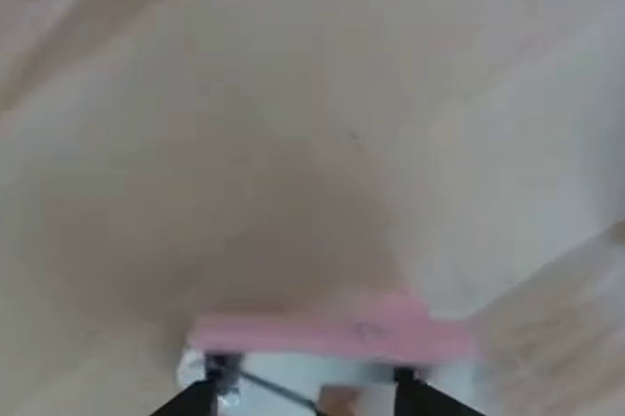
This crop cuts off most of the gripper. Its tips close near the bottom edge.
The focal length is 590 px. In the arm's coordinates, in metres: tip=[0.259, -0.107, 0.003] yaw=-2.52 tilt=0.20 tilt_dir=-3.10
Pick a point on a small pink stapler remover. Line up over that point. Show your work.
Small pink stapler remover: pixel (308, 400)
Going straight down, the gripper lands at: (297, 366)
Gap right in the picture ≈ 0.004 m
Gap up in the picture ≈ -0.012 m
Picture right, in the arm's axes = (cos(yaw), sin(yaw)) = (cos(-2.52), sin(-2.52)) = (-0.813, -0.582)
Picture up, in the arm's axes = (-sin(yaw), cos(yaw)) = (0.582, -0.813)
Move = gap right × picture right + gap up × picture up = 0.004 × (-0.813, -0.582) + (-0.012) × (0.582, -0.813) = (-0.010, 0.007) m
New position = tip + move = (0.259, -0.107) + (-0.010, 0.007) = (0.249, -0.100) m
Distance to move = √((-0.010)² + 0.007²) = 0.012 m
Lined up before the move (within 0.02 m)? 0.012 < 0.02, so yes
